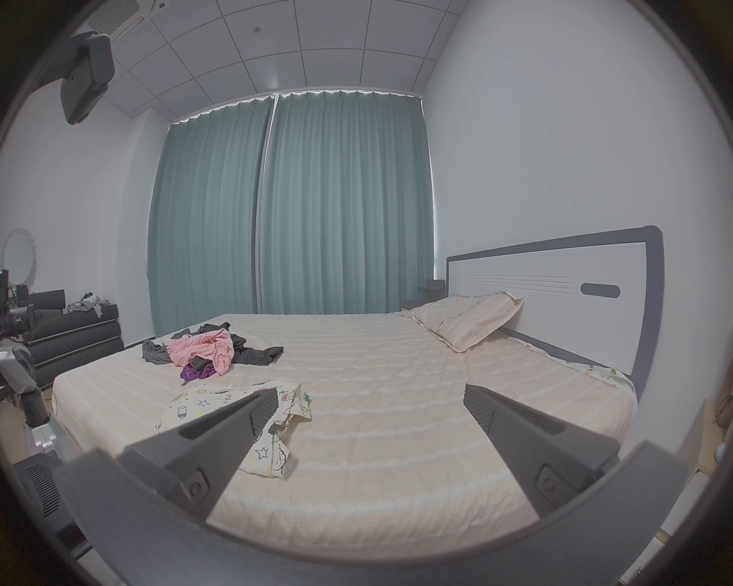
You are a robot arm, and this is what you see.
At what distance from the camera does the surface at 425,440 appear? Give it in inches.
roughly 12.5 in
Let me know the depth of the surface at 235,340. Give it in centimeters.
roughly 70.9 cm
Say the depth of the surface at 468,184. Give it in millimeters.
roughly 1205 mm
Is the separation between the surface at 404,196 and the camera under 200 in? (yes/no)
yes
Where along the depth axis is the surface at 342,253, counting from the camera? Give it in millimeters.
roughly 1828 mm
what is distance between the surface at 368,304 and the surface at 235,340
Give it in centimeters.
roughly 132.5 cm
